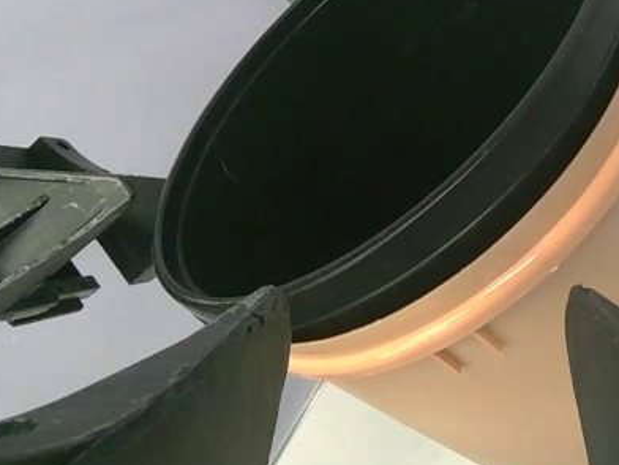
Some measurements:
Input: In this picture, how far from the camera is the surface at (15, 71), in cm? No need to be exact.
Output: 78 cm.
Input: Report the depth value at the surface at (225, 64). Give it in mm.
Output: 880 mm.
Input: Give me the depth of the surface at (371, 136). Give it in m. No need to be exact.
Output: 0.42 m.
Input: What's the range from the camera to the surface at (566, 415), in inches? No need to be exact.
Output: 10 in.
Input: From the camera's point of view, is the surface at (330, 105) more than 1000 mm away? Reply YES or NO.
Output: NO.
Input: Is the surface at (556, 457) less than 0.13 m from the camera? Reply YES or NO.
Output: NO.
